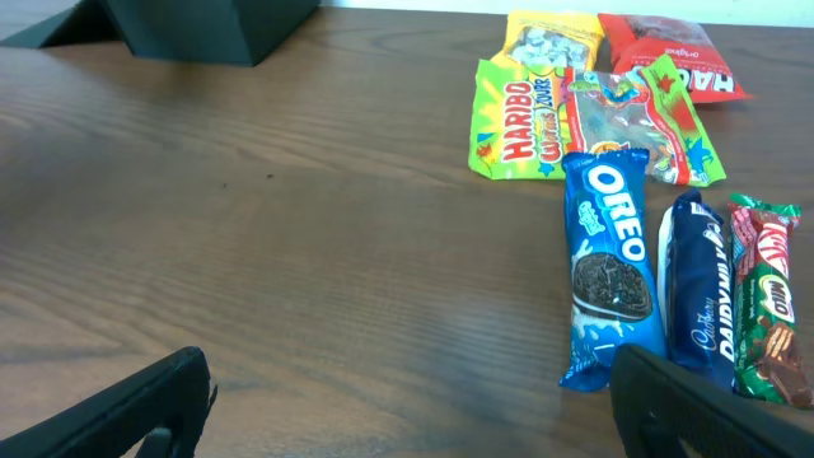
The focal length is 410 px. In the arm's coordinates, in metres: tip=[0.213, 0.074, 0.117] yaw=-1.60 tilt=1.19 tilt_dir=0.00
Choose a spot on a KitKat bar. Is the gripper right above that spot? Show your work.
KitKat bar: at (770, 375)
Spot straight below the gripper: below the image
Error right in the image: about 0.170 m
Error up in the image: about 0.046 m
Image right, in the arm's axes = (cos(yaw), sin(yaw)) = (cos(-1.60), sin(-1.60)) = (-0.029, -1.000)
Image up, in the arm's axes = (-sin(yaw), cos(yaw)) = (1.000, -0.029)
Move = error right * image right + error up * image up = 0.170 * (-0.029, -1.000) + 0.046 * (1.000, -0.029) = (0.041, -0.171) m
Target = tip + move = (0.213, 0.074) + (0.041, -0.171) = (0.254, -0.097) m
Distance to move = sqrt(0.041^2 + (-0.171)^2) = 0.176 m
Lined up (within 0.02 m)? 0.176 >= 0.02, so no
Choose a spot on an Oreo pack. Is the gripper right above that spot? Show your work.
Oreo pack: at (614, 311)
Spot straight below the gripper: below the image
Error right in the image: about 0.094 m
Error up in the image: about 0.067 m
Image right, in the arm's axes = (cos(yaw), sin(yaw)) = (cos(-1.60), sin(-1.60)) = (-0.029, -1.000)
Image up, in the arm's axes = (-sin(yaw), cos(yaw)) = (1.000, -0.029)
Move = error right * image right + error up * image up = 0.094 * (-0.029, -1.000) + 0.067 * (1.000, -0.029) = (0.064, -0.096) m
Target = tip + move = (0.213, 0.074) + (0.064, -0.096) = (0.277, -0.022) m
Distance to move = sqrt(0.064^2 + (-0.096)^2) = 0.115 m
Lined up (within 0.02 m)? 0.115 >= 0.02, so no
